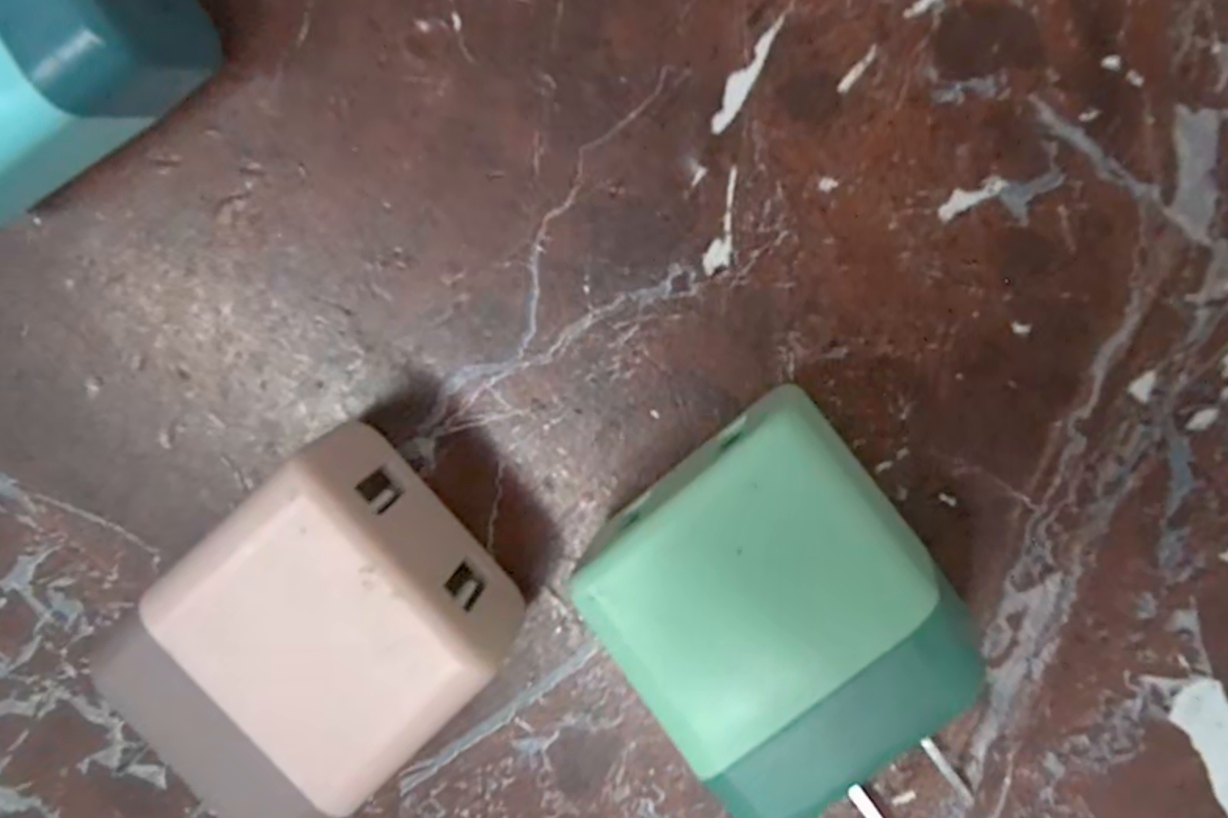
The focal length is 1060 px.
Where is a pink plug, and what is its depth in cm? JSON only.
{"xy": [314, 629], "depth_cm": 14.5}
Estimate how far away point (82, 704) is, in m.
0.18
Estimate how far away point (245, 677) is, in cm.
14.6
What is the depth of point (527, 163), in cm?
15.6
